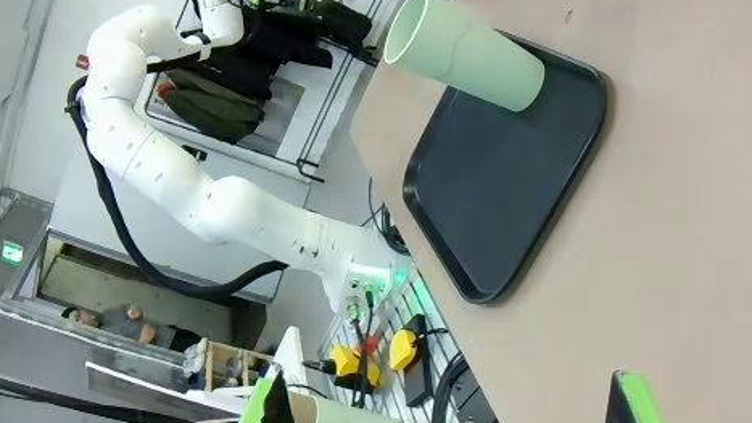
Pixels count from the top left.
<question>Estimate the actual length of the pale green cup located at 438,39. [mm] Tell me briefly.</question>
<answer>About 171 mm, I think.</answer>
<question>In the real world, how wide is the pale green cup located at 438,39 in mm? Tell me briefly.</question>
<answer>About 73 mm across.</answer>
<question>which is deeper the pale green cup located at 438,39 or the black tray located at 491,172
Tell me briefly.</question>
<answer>the black tray</answer>
